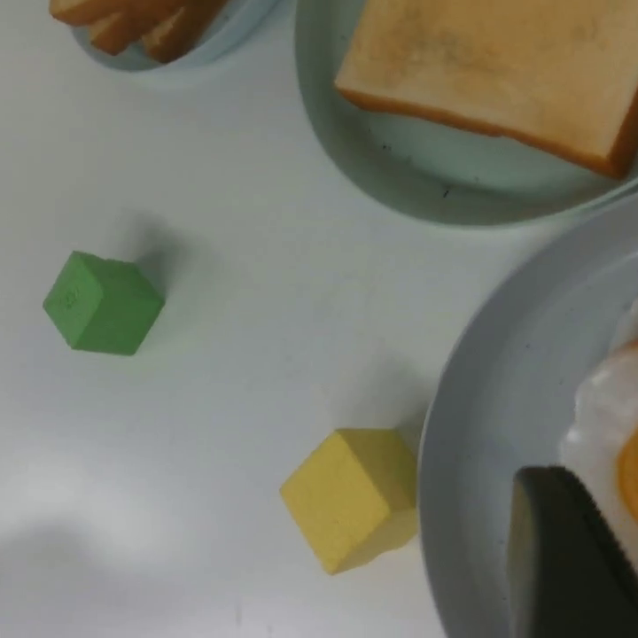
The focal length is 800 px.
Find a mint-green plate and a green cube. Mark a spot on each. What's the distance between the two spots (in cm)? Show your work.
Mint-green plate: pixel (451, 175), depth ≈ 28.9 cm
Green cube: pixel (105, 302), depth ≈ 36.0 cm
Gap in the image plane ≈ 14.9 cm
Depth gap = 36.0 - 28.9 = 7.1 cm
Total distance = √(gap in the image plane² + depth gap²) = √(14.9² + 7.1²) = 16.5 cm
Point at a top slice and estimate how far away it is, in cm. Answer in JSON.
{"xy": [541, 72], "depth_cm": 25.4}
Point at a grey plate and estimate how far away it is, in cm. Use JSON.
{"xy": [533, 342], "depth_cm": 26.0}
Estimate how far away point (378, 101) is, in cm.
29.6
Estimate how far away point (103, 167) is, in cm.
42.7
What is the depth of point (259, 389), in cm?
34.0
